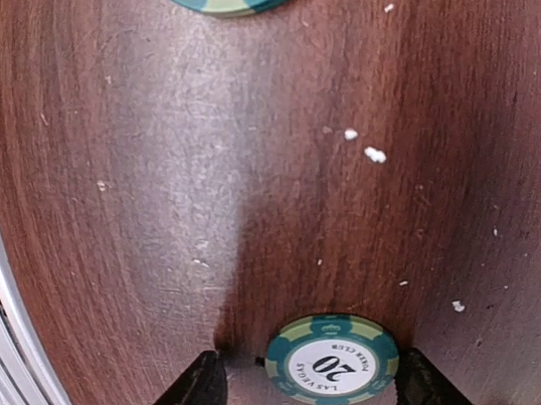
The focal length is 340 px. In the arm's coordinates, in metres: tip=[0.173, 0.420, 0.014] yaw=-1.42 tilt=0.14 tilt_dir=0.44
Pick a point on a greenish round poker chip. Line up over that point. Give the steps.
Greenish round poker chip: pixel (325, 359)
Going straight down, the gripper lands at: (310, 368)
Error right in the picture ≈ 0.005 m
Error up in the picture ≈ 0.006 m
Picture right, in the arm's axes = (cos(yaw), sin(yaw)) = (cos(-1.42), sin(-1.42)) = (0.150, -0.989)
Picture up, in the arm's axes = (-sin(yaw), cos(yaw)) = (0.989, 0.150)
Move = error right × picture right + error up × picture up = 0.005 × (0.150, -0.989) + 0.006 × (0.989, 0.150) = (0.007, -0.004) m
Target = tip + move = (0.173, 0.420) + (0.007, -0.004) = (0.180, 0.416) m
Length of the move = √(0.007² + (-0.004)²) = 0.008 m
Lined up before moving (within 0.02 m)? 0.008 < 0.02, so yes
